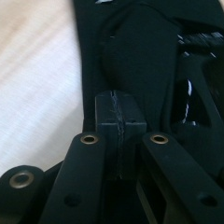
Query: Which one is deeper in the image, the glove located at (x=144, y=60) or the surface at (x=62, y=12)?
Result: surface at (x=62, y=12)
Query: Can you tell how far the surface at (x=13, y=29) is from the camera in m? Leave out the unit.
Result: 0.127
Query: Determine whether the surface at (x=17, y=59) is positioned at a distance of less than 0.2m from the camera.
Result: yes
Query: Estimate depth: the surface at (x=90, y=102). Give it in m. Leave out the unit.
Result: 0.108
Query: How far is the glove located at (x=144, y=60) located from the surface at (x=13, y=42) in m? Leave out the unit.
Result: 0.083
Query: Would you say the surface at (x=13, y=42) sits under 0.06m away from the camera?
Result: no
